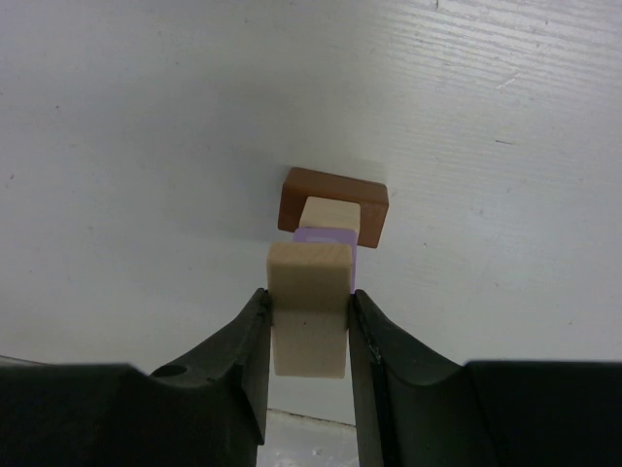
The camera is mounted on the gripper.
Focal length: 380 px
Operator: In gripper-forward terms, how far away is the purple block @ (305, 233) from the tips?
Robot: about 3.9 cm
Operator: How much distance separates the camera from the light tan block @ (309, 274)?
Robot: about 13.2 cm
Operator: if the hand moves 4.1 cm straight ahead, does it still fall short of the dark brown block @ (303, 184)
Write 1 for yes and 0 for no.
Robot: 1
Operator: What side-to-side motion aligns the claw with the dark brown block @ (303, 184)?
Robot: left by 0.4 cm
